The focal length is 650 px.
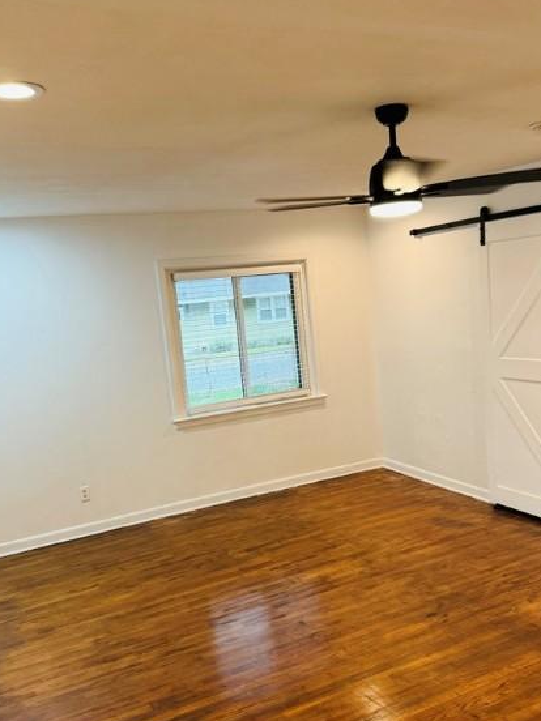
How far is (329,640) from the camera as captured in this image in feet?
10.9

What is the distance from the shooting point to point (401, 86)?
8.11 ft

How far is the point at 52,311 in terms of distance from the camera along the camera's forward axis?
512cm

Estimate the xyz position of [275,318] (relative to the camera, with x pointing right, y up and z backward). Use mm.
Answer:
(43, 382, -6027)

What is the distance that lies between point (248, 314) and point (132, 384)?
1.23 m

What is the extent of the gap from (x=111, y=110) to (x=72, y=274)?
2843mm

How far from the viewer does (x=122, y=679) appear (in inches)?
123

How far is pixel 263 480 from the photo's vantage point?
5.94 metres

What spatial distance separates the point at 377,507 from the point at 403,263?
217 cm

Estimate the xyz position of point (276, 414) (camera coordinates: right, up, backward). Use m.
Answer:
(0.05, -0.50, -5.97)

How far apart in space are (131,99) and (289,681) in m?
2.57

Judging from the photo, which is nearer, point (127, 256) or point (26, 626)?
point (26, 626)

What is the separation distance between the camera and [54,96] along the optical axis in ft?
7.50

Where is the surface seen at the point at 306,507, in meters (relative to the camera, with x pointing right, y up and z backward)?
(0.30, -1.25, -5.47)

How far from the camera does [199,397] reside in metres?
5.73

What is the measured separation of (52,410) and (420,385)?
3161 mm

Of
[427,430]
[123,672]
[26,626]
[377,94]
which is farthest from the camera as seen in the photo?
[427,430]

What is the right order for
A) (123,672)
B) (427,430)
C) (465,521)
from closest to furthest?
1. (123,672)
2. (465,521)
3. (427,430)

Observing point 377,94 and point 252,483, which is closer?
point 377,94

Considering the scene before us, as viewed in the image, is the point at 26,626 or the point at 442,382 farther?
the point at 442,382

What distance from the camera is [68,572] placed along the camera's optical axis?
4.55 metres

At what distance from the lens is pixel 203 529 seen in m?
5.17

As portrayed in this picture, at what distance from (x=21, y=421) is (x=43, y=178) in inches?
83.5
